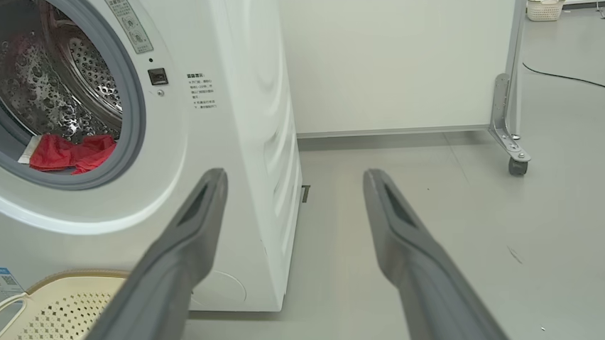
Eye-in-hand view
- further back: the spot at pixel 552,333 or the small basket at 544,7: The small basket at 544,7.
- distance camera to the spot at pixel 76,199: 21.8 in.
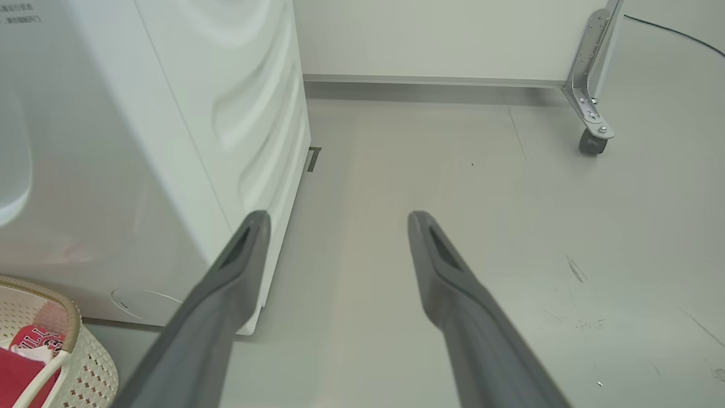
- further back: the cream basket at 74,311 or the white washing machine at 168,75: The cream basket.
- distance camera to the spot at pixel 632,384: 18.3 in.
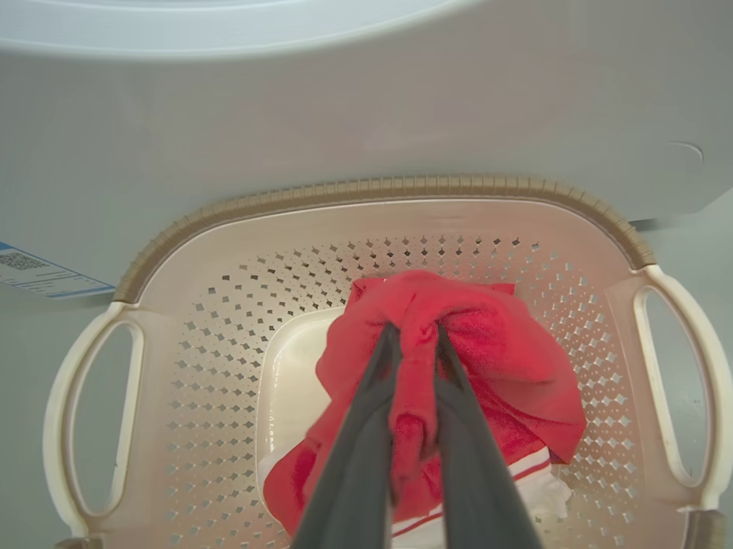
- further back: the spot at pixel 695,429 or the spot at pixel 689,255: The spot at pixel 689,255.
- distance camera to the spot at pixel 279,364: 11.8 in.
